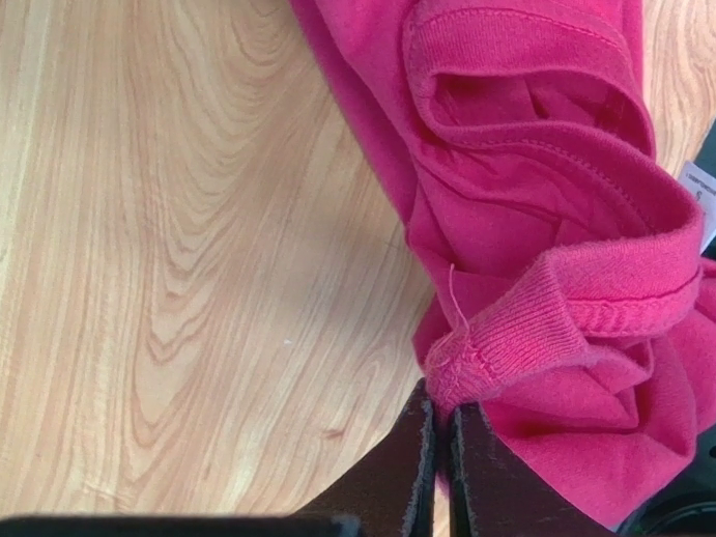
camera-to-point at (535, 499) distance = 0.08 meters
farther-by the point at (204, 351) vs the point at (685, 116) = 0.05 meters
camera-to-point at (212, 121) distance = 0.26 meters
